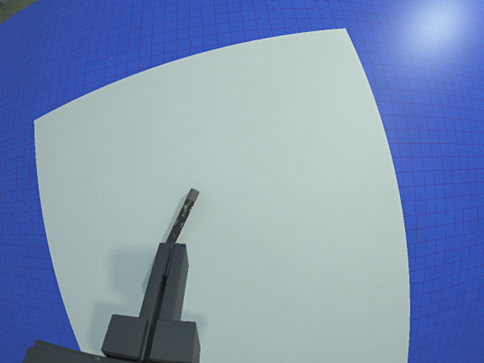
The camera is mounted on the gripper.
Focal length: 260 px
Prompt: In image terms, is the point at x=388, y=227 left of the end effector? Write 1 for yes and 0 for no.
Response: 0

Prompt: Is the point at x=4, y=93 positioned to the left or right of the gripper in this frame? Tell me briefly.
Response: Confirmed: left.

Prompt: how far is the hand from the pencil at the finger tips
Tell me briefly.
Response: Around 8.5 centimeters to the pencil.

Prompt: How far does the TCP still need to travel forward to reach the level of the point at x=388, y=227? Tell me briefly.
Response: 6.3 centimeters or so.

